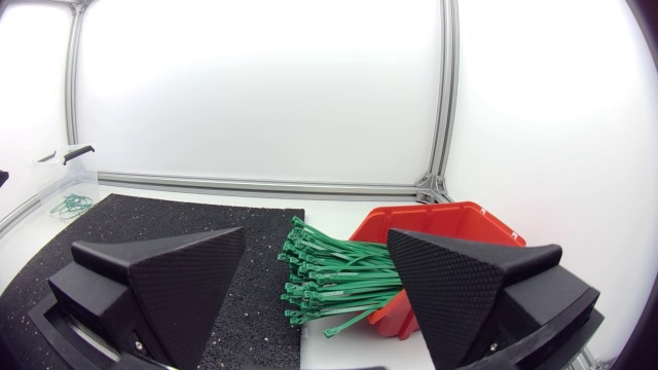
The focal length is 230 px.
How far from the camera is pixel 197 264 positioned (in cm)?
6.4

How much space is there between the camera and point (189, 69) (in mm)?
530

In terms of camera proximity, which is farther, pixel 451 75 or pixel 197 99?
pixel 197 99

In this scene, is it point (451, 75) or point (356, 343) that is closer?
point (356, 343)

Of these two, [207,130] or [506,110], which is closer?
[506,110]

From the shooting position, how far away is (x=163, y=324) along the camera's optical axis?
43 mm

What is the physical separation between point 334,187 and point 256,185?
8.10 inches

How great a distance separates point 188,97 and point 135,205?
330mm

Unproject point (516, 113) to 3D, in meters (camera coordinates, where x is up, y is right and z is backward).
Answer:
(0.114, 0.376, -0.316)

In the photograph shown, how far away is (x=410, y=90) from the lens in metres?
0.576

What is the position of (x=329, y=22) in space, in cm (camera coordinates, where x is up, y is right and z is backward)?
(39.0, 2.6, -51.1)

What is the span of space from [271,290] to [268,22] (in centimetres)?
59.8

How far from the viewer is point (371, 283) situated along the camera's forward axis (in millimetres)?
232

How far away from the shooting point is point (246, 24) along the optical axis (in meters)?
0.501

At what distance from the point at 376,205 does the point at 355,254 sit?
1.141 feet

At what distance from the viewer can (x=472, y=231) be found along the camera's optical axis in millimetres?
307

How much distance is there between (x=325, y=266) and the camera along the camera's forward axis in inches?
9.43
